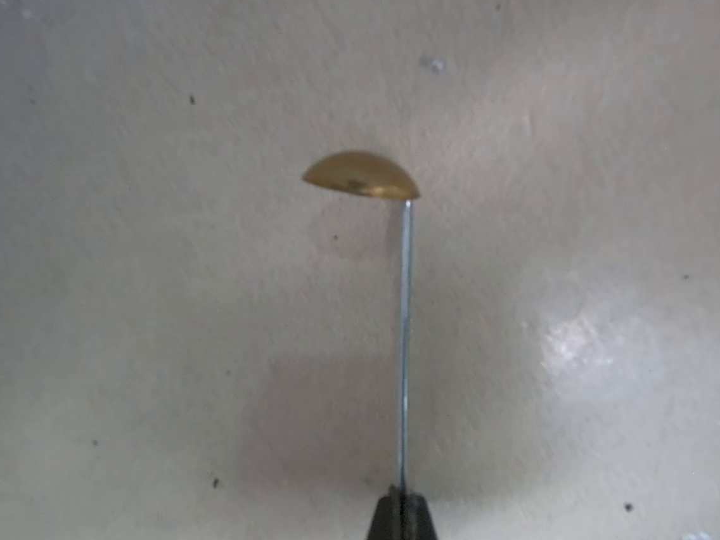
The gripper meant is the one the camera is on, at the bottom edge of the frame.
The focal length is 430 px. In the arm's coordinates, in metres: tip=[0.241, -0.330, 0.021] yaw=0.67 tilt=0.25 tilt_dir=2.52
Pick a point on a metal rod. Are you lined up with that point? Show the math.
Metal rod: pixel (404, 340)
Spot straight below the gripper: (404, 497)
Error right in the picture ~ -0.001 m
Error up in the picture ~ 0.038 m
Picture right, in the arm's axes = (cos(yaw), sin(yaw)) = (cos(0.67), sin(0.67)) = (0.784, 0.621)
Picture up, in the arm's axes = (-sin(yaw), cos(yaw)) = (-0.621, 0.784)
Move = error right * picture right + error up * picture up = -0.001 * (0.784, 0.621) + 0.038 * (-0.621, 0.784) = (-0.024, 0.029) m
New position = tip + move = (0.241, -0.330) + (-0.024, 0.029) = (0.217, -0.301) m
Distance to move = sqrt((-0.024)**2 + 0.029**2) = 0.038 m
Lined up (within 0.02 m)? 0.038 >= 0.02, so no
